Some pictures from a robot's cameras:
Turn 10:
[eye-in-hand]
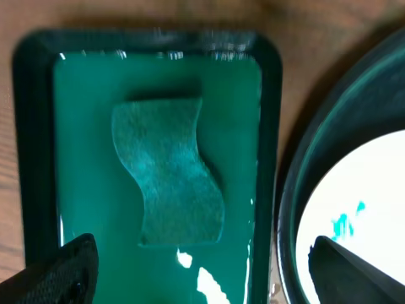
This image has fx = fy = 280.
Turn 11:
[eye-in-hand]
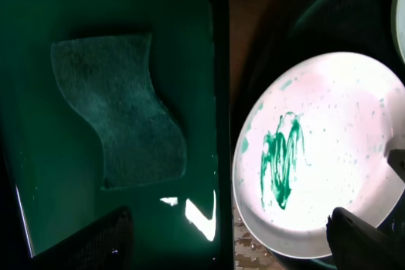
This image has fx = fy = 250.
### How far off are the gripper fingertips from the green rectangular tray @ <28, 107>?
20.0 centimetres

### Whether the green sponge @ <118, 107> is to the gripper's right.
No

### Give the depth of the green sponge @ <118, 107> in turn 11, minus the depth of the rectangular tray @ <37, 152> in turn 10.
-3.2 centimetres

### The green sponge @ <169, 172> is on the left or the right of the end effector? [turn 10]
Left

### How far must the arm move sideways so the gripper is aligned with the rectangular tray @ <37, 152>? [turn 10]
Left: 13.4 centimetres

